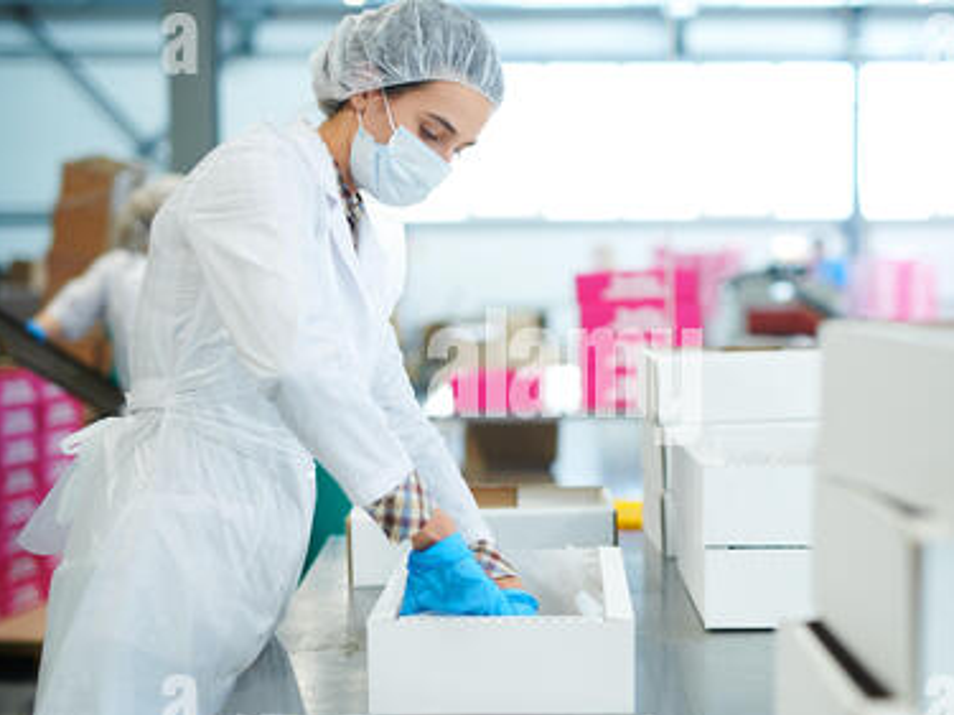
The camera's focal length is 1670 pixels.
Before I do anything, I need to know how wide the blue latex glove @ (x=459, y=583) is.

0.10 m.

